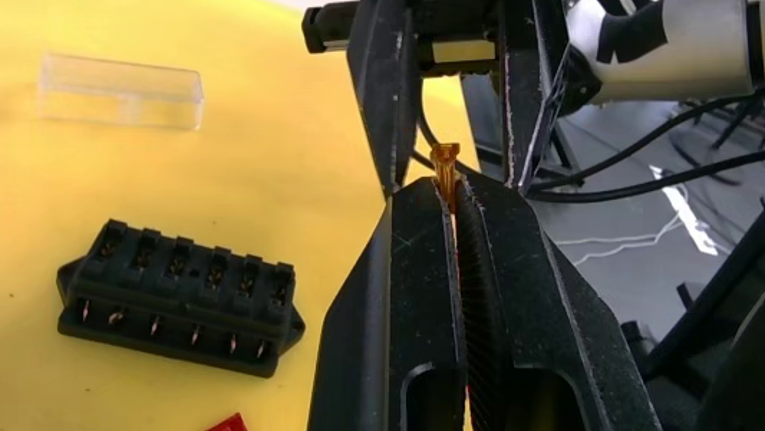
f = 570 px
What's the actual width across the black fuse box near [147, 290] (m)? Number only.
0.048

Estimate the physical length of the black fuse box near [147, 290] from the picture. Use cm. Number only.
11.0

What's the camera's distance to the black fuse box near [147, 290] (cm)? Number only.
23.0

